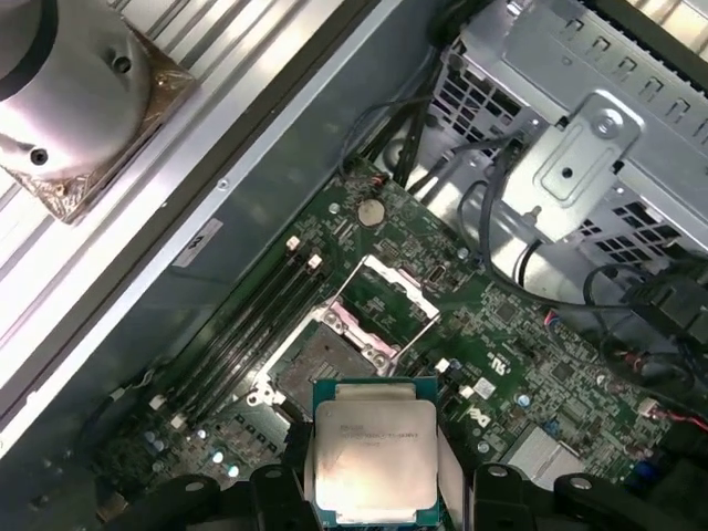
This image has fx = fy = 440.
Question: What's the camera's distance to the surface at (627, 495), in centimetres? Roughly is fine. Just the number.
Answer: 10

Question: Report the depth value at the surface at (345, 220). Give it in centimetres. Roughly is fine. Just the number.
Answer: 33

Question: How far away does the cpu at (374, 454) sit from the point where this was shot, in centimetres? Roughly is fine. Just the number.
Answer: 15

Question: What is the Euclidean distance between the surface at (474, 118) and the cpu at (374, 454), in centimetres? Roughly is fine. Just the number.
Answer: 24

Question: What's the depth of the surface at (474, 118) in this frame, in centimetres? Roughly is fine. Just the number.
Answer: 30

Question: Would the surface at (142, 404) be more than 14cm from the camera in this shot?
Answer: Yep

